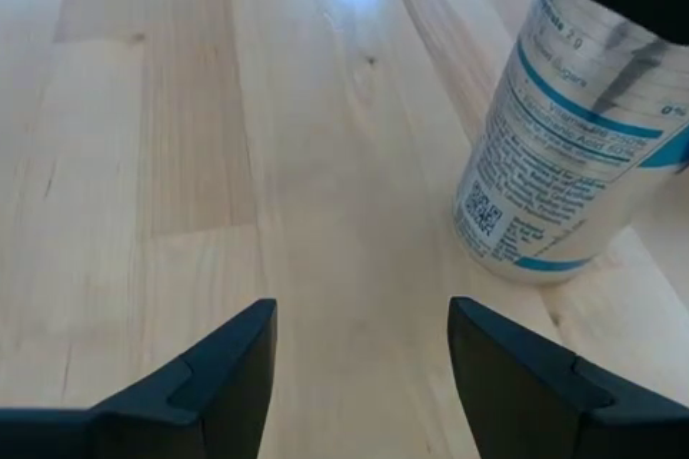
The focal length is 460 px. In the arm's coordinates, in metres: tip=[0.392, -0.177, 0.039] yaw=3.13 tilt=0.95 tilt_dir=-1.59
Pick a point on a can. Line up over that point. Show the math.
Can: at (616, 102)
Going straight down, the gripper lands at: (345, 378)
Gap right in the picture ≈ 0.057 m
Gap up in the picture ≈ 0.036 m
Picture right, in the arm's axes = (cos(yaw), sin(yaw)) = (cos(3.13), sin(3.13)) = (-1.000, 0.012)
Picture up, in the arm's axes = (-sin(yaw), cos(yaw)) = (-0.012, -1.000)
Move = gap right × picture right + gap up × picture up = 0.057 × (-1.000, 0.012) + 0.036 × (-0.012, -1.000) = (-0.057, -0.035) m
Target = tip + move = (0.392, -0.177) + (-0.057, -0.035) = (0.335, -0.212) m
Distance to move = √((-0.057)² + (-0.035)²) = 0.067 m
Lined up before moving (within 0.02 m)? 0.067 ≥ 0.02, so no
